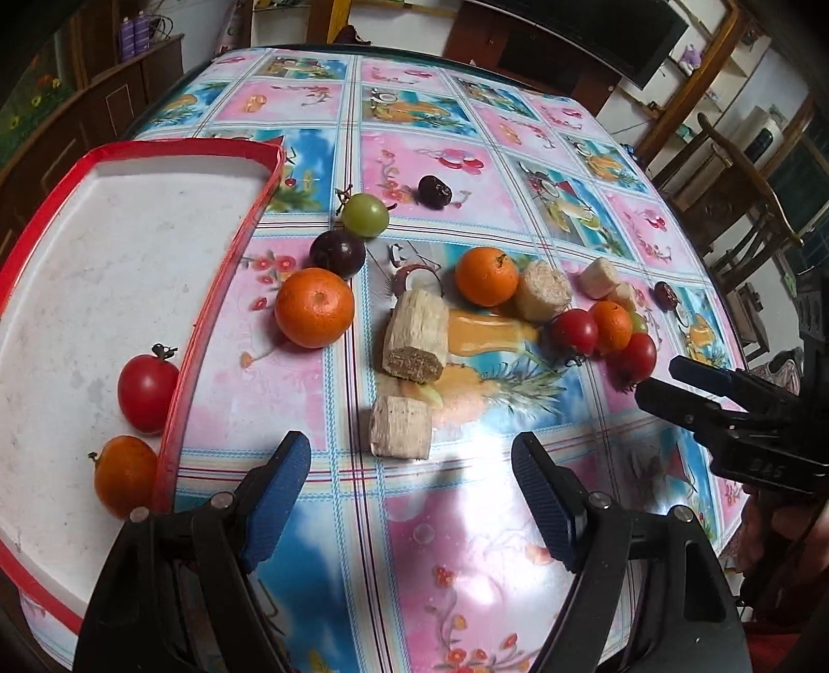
If the tomato located at (148, 379) started tipping sideways toward the orange fruit located at (315, 302), which side of the tomato located at (148, 379), left or right as the camera sees it, would need a brace? Answer in JSON.
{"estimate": "right"}
Shove the orange fruit located at (315, 302) toward the tomato located at (148, 379): does it go right or left in this picture? Answer in JSON.
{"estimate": "left"}
Relative to the red-rimmed white tray located at (188, 199), is the camera's pointing error a rightward one? Answer in JSON.
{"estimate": "yes"}
